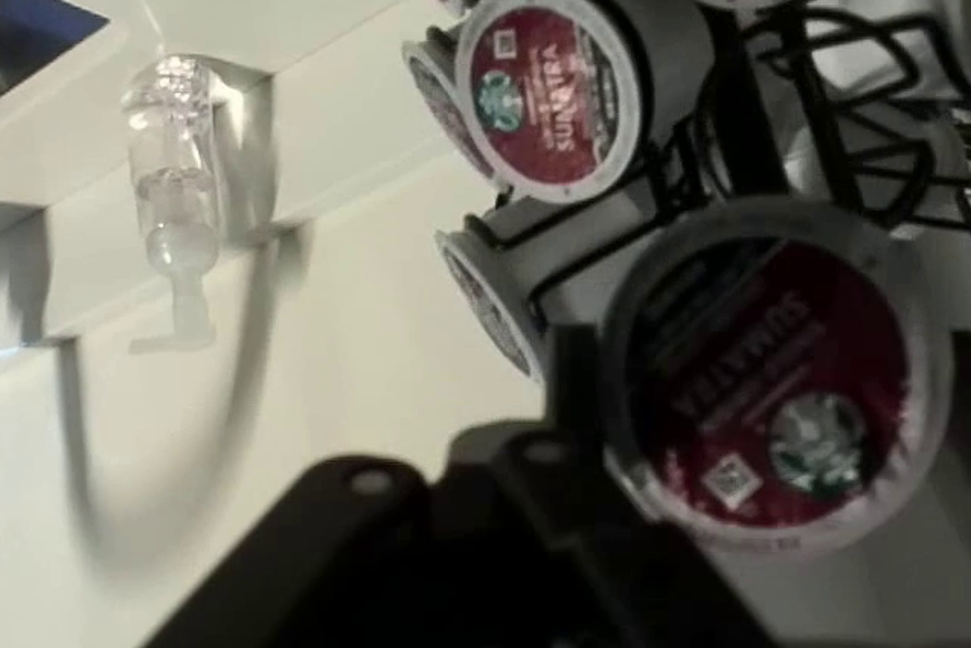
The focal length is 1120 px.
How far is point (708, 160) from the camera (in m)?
0.228
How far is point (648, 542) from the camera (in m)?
0.100
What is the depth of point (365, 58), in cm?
71.2
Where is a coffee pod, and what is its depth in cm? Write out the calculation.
Position in the image: (772, 334)
Edges: (776, 197), (776, 552)
Apparent size = 552 - 197 = 355 px
Physical size ≈ 4.9 cm
Distance from the camera = focal length * physical size / apparent size = 1120 * 4.9 / 355 = 15.5 cm
